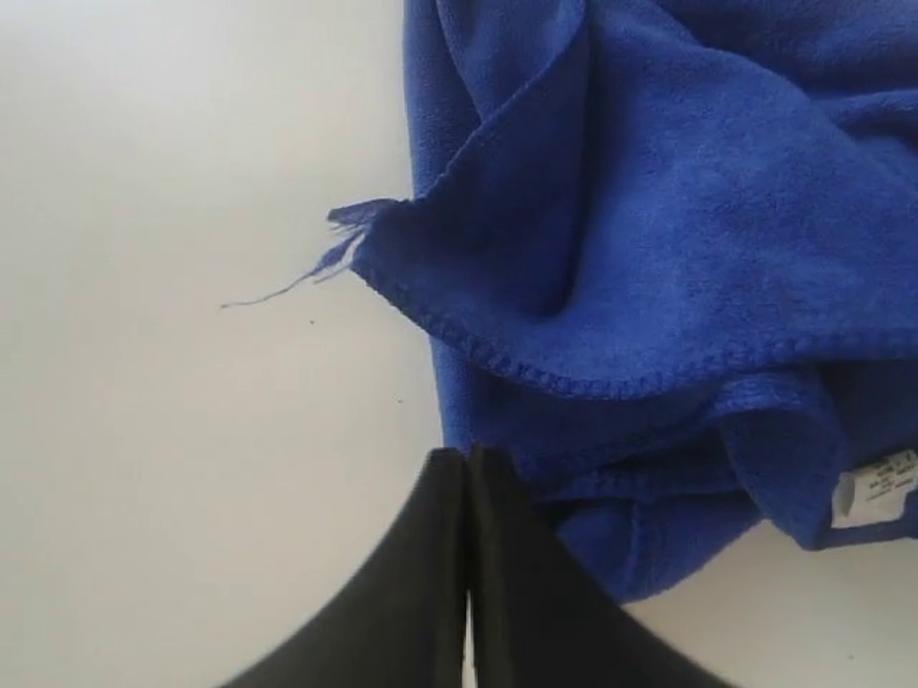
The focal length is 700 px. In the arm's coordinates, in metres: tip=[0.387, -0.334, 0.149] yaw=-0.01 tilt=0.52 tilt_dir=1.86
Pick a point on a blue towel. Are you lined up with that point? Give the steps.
Blue towel: at (651, 251)
Where the gripper would land: (521, 455)
Gap right in the image: about 0.040 m
Gap up in the image: about 0.058 m
Image right, in the arm's axes = (cos(yaw), sin(yaw)) = (cos(-0.01), sin(-0.01)) = (1.000, -0.010)
Image up, in the arm's axes = (-sin(yaw), cos(yaw)) = (0.010, 1.000)
Move = gap right * image right + gap up * image up = 0.040 * (1.000, -0.010) + 0.058 * (0.010, 1.000) = (0.041, 0.058) m
Target = tip + move = (0.387, -0.334) + (0.041, 0.058) = (0.428, -0.276) m
Length of the move = sqrt(0.041^2 + 0.058^2) = 0.071 m
Lined up (within 0.02 m)? 0.071 >= 0.02, so no
